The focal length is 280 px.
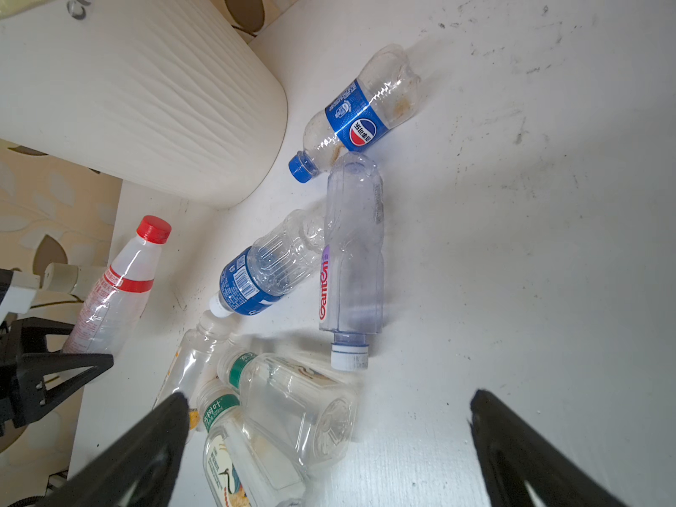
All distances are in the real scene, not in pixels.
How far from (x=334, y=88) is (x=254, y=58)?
0.363ft

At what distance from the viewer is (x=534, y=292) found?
0.687 ft

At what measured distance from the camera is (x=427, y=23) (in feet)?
1.008

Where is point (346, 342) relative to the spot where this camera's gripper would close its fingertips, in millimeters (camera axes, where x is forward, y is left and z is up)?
(146, -10, -22)

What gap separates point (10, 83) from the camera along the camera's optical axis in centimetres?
20.5

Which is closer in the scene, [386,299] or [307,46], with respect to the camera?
[386,299]

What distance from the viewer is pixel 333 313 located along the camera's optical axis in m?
0.235

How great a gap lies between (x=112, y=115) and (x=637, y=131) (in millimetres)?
417

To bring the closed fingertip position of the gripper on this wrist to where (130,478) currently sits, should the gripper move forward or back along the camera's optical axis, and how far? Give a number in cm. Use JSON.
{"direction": "back", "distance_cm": 2.4}

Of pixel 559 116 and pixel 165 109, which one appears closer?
pixel 559 116

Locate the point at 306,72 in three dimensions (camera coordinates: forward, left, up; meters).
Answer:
(0.401, 0.045, 0.243)

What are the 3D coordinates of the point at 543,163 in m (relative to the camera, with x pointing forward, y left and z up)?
(0.222, -0.159, 0.065)

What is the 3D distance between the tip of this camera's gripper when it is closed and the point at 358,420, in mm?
190

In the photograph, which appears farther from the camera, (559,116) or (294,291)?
(294,291)

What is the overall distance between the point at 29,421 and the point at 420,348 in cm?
39.3

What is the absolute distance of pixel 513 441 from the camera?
0.072 m

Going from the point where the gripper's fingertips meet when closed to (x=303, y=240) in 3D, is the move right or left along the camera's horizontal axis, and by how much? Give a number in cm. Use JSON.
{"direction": "left", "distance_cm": 3.0}

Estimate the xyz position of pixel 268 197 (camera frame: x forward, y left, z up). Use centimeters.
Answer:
(38.9, 9.6, 7.4)

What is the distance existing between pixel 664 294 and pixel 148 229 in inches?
16.38

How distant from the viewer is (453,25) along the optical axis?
29.0cm

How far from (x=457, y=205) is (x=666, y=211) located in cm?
12.3

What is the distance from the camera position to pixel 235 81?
321 millimetres

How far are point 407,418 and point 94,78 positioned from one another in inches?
14.60

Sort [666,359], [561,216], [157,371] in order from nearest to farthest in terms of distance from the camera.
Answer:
[666,359], [561,216], [157,371]

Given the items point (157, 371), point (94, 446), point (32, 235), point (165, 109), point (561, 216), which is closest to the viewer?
point (561, 216)

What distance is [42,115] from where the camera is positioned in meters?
0.230

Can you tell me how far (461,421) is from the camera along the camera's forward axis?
21.8cm
